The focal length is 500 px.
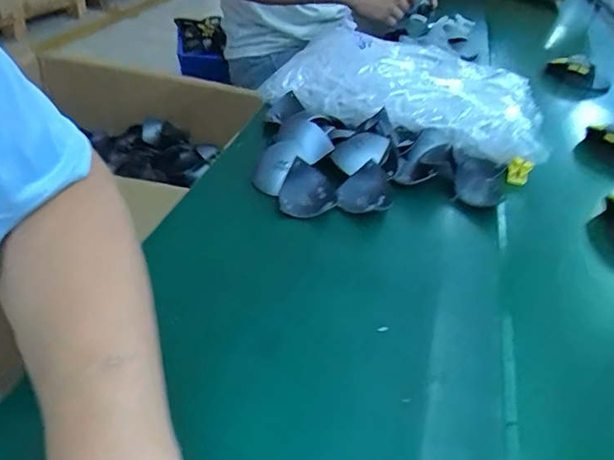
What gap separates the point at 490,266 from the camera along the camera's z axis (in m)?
0.444

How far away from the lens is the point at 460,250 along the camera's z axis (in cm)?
46.8

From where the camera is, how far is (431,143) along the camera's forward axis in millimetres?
572

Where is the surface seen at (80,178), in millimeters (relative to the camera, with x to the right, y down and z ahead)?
(-142, -32, 313)

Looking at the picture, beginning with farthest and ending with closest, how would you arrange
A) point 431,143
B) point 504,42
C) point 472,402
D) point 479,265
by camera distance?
1. point 504,42
2. point 431,143
3. point 479,265
4. point 472,402

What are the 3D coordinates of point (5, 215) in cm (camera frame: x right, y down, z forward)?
(-17.1, -0.8, 28.4)

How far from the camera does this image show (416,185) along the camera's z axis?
51.0cm

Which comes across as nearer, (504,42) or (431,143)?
(431,143)

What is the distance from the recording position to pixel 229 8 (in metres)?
1.233

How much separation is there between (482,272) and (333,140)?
196mm

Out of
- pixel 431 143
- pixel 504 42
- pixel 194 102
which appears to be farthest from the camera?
pixel 504 42

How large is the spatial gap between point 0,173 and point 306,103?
1.370 feet

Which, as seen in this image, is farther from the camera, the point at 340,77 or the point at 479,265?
the point at 340,77

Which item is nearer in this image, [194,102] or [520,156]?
[520,156]

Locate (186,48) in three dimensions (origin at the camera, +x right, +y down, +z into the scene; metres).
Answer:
(-0.457, -0.689, 1.888)

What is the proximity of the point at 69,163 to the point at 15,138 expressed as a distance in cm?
3.7

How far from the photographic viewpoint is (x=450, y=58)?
71.2cm

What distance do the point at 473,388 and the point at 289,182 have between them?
250 mm

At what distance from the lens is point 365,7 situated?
1003mm

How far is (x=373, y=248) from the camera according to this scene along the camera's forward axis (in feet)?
1.471

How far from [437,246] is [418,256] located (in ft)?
0.105

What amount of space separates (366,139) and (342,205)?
0.083 m

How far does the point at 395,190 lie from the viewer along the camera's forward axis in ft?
1.636
